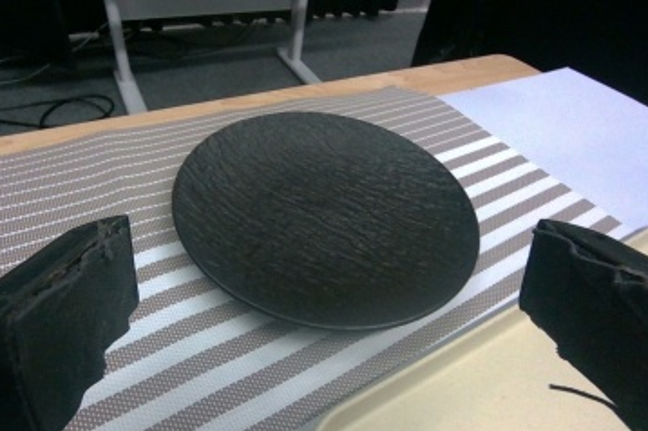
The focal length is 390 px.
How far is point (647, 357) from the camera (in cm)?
6.1
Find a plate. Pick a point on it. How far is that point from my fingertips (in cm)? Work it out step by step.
Where the fingertips would meet: pixel (327, 240), depth ≈ 11.2 cm
Plate: pixel (306, 181), depth ≈ 30.0 cm
Ahead = object depth − fingertip depth = 30.0 − 11.2 = 18.8 cm
Right of the fingertips ≈ 0.2 cm
Down from the fingertips ≈ -3.4 cm
Distance = √(ahead² + right² + down²) = √(18.8² + 0.2² + (-3.4)²) = 19.1 cm
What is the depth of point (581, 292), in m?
0.073
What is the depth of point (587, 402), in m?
0.208
